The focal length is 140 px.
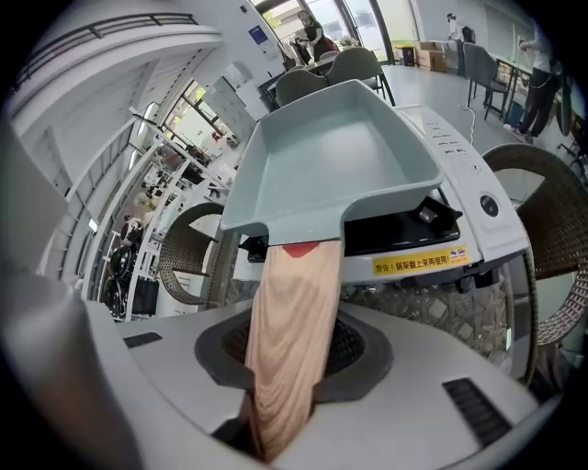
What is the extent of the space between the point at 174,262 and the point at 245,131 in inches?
171.03

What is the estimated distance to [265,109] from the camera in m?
2.92

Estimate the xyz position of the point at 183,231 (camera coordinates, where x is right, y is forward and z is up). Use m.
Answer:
(-0.666, 0.699, 0.000)

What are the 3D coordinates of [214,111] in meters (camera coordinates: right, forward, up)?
(-2.316, 2.914, 3.441)

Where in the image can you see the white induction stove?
(482, 217)

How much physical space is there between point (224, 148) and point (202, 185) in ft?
11.77

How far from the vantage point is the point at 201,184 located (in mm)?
1639

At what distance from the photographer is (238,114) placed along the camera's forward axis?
9.935 feet

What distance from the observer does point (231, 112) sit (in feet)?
9.75

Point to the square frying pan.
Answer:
(322, 157)

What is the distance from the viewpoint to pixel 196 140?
392.3cm

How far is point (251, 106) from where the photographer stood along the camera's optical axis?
9.290 ft

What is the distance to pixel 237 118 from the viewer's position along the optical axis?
10.339ft

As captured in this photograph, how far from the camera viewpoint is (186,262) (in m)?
0.69
